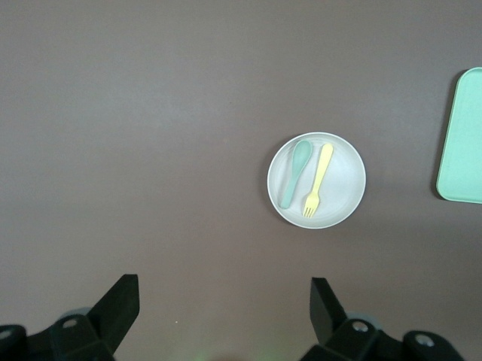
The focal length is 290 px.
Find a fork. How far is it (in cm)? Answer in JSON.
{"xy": [317, 180], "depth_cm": 61.2}
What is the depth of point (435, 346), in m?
0.093
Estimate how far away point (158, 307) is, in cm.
67.0
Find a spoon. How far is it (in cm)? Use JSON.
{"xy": [294, 173], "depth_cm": 60.8}
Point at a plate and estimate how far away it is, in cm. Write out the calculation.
Pixel: (345, 180)
Edge pixels: (266, 180), (365, 180)
Span in the image = 365 − 266 = 99 px
Actual span ≈ 20.6 cm
Distance from the camera = focal length × actual span / span in the image = 290 × 20.6 / 99 = 60.3 cm
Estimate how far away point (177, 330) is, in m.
0.676
